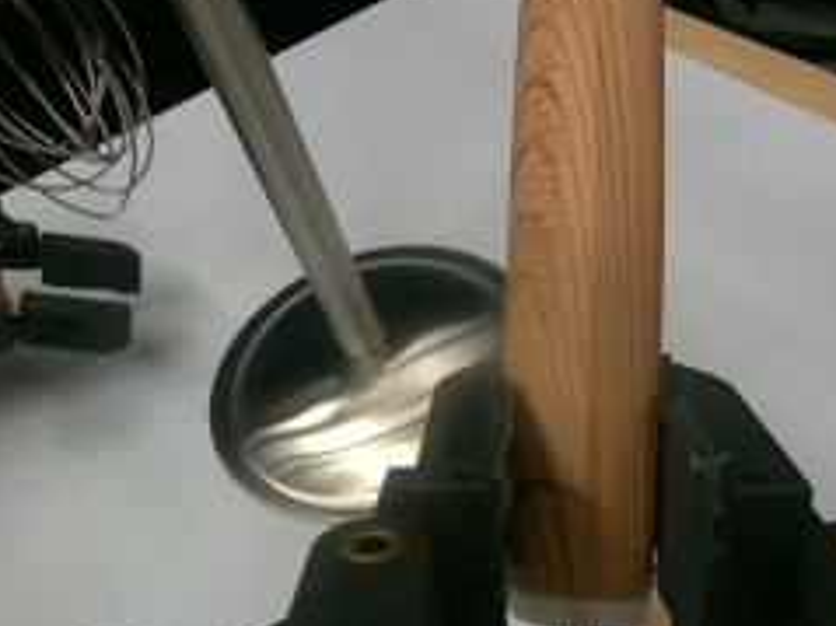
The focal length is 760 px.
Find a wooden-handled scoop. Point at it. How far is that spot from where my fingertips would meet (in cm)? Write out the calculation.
Where the fingertips would meet: pixel (562, 438), depth ≈ 11.2 cm
Wooden-handled scoop: pixel (582, 316), depth ≈ 9.6 cm
Forward = object depth − fingertip depth = 9.6 − 11.2 = -1.6 cm
Right of the fingertips ≈ 0.1 cm
Down from the fingertips ≈ -1.6 cm
Straight-line distance = √(forward² + right² + down²) = √((-1.6)² + 0.1² + (-1.6)²) = 2.3 cm
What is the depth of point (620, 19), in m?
0.100
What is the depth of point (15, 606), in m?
0.286
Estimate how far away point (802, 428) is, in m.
0.280
